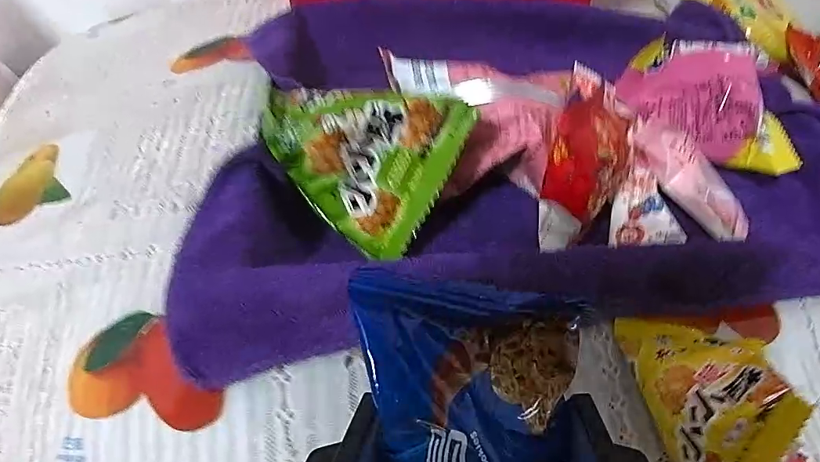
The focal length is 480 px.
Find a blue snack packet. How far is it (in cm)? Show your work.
Location: (475, 412)
Edge pixels: (374, 399), (560, 404)
Apparent size = √((560 − 374)² + (404 − 399)²) = 186 px
Real size ≈ 4.0 cm
Depth = focal length × real size / apparent size = 480 × 4.0 / 186 = 10.3 cm
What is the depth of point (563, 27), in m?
0.282
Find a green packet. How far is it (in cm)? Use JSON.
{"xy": [367, 162], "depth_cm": 17.1}
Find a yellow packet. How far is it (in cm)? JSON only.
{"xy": [710, 412], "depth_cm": 13.4}
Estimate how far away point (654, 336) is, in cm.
17.2
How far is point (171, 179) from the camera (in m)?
0.209
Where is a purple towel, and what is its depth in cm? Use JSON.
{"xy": [288, 303], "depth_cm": 14.8}
